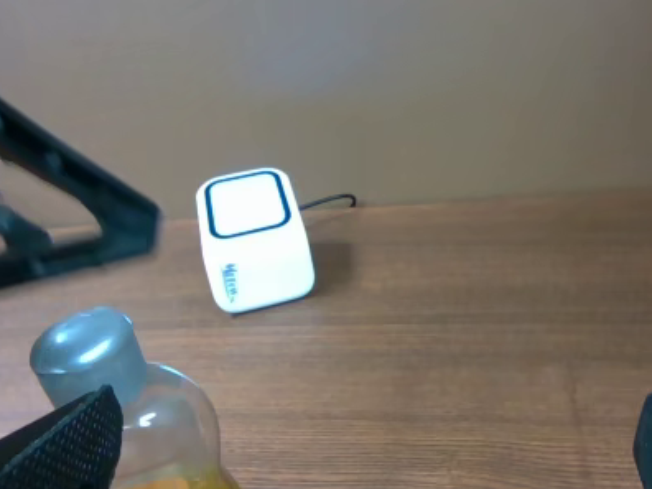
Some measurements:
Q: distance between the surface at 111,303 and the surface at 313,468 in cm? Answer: 30.3 centimetres.
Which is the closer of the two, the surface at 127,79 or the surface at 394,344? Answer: The surface at 394,344.
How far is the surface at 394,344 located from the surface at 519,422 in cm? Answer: 11.4 centimetres.
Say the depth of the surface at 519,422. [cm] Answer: 32.0 centimetres.
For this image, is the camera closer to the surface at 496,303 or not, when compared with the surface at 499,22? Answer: Yes.
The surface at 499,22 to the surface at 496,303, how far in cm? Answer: 28.8 centimetres.
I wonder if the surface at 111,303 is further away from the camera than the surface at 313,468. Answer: Yes.
